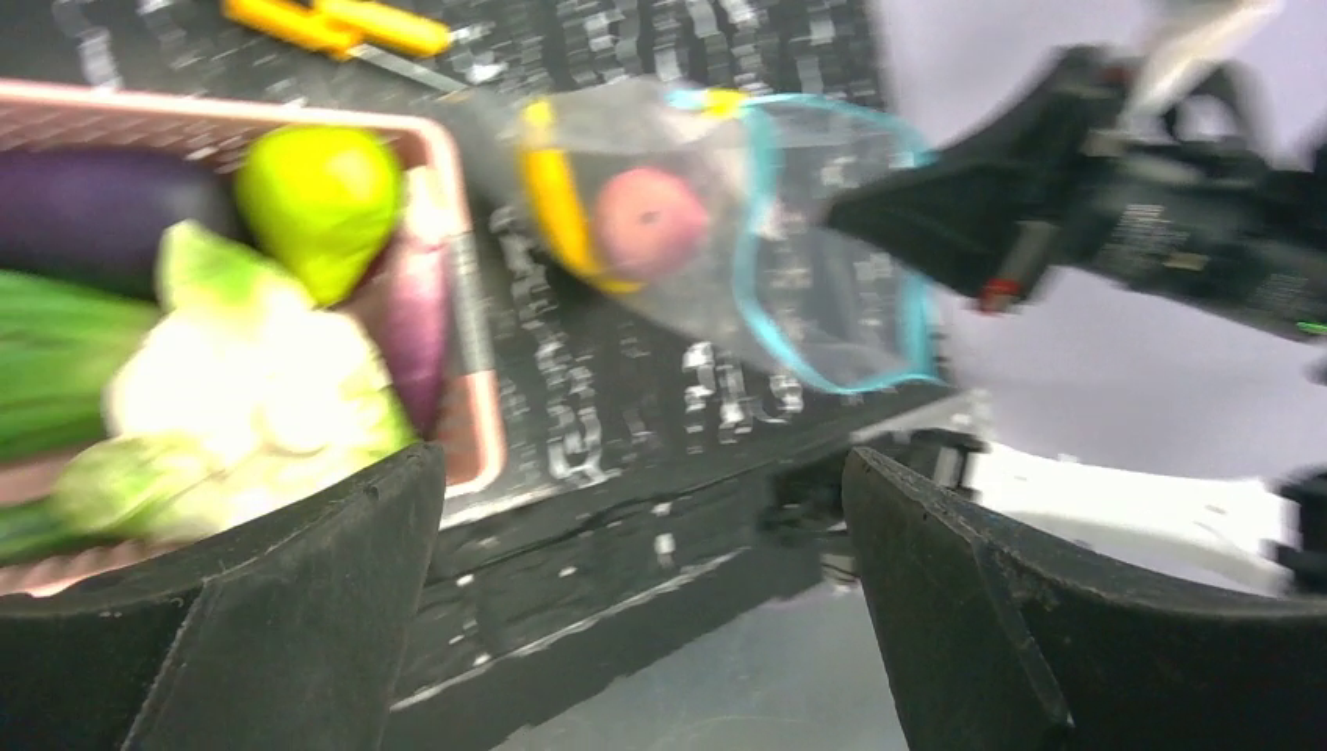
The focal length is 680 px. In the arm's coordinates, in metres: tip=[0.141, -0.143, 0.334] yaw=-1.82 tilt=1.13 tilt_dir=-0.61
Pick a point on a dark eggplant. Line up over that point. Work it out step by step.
Dark eggplant: at (94, 199)
Where the gripper would land: (326, 465)
Offset right in the picture ~ -0.116 m
Offset up in the picture ~ 0.115 m
Picture right, in the arm's axes = (cos(yaw), sin(yaw)) = (cos(-1.82), sin(-1.82)) = (-0.247, -0.969)
Picture up, in the arm's axes = (-sin(yaw), cos(yaw)) = (0.969, -0.247)
Move = offset right * picture right + offset up * picture up = -0.116 * (-0.247, -0.969) + 0.115 * (0.969, -0.247) = (0.140, 0.084) m
New position = tip + move = (0.141, -0.143) + (0.140, 0.084) = (0.281, -0.059) m
Distance to move = sqrt(0.140**2 + 0.084**2) = 0.163 m
Lined up before the move (within 0.02 m)? 0.163 >= 0.02, so no
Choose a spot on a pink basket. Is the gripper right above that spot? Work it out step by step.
Pink basket: at (52, 116)
Where the gripper would land: (326, 465)
Offset right in the picture ~ -0.133 m
Offset up in the picture ~ 0.150 m
Picture right, in the arm's axes = (cos(yaw), sin(yaw)) = (cos(-1.82), sin(-1.82)) = (-0.247, -0.969)
Picture up, in the arm's axes = (-sin(yaw), cos(yaw)) = (0.969, -0.247)
Move = offset right * picture right + offset up * picture up = -0.133 * (-0.247, -0.969) + 0.150 * (0.969, -0.247) = (0.178, 0.092) m
New position = tip + move = (0.141, -0.143) + (0.178, 0.092) = (0.319, -0.051) m
Distance to move = sqrt(0.178**2 + 0.092**2) = 0.200 m
Lined up (within 0.02 m)? 0.200 >= 0.02, so no
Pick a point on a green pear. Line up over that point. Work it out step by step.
Green pear: at (320, 179)
Where the gripper would land: (326, 465)
Offset right in the picture ~ -0.034 m
Offset up in the picture ~ 0.132 m
Picture right, in the arm's axes = (cos(yaw), sin(yaw)) = (cos(-1.82), sin(-1.82)) = (-0.247, -0.969)
Picture up, in the arm's axes = (-sin(yaw), cos(yaw)) = (0.969, -0.247)
Move = offset right * picture right + offset up * picture up = -0.034 * (-0.247, -0.969) + 0.132 * (0.969, -0.247) = (0.136, 0.000) m
New position = tip + move = (0.141, -0.143) + (0.136, 0.000) = (0.277, -0.143) m
Distance to move = sqrt(0.136**2 + 0.000**2) = 0.136 m
Lined up before the move (within 0.02 m)? 0.136 >= 0.02, so no
